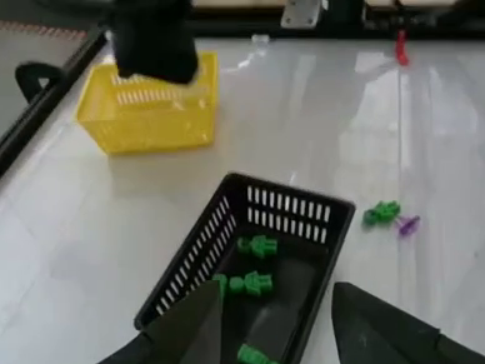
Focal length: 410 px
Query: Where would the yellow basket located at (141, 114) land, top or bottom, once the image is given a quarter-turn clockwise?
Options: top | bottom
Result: top
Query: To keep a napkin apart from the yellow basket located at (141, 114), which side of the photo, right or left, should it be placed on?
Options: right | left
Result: right
